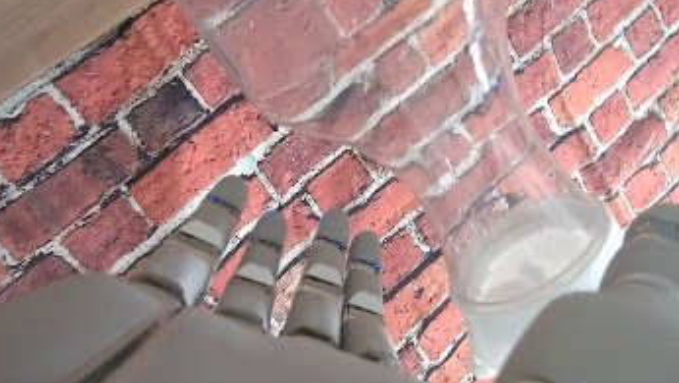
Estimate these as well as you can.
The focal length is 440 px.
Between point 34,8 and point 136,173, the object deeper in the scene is point 136,173.
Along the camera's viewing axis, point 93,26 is 519 mm out.
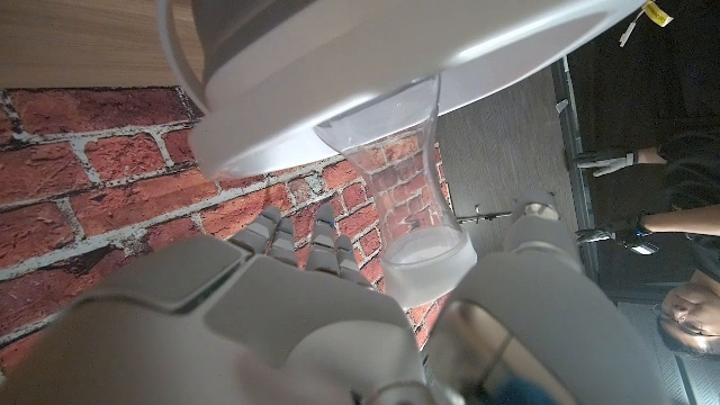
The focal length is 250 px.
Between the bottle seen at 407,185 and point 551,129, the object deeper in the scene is point 551,129.
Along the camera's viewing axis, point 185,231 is 432 mm out.
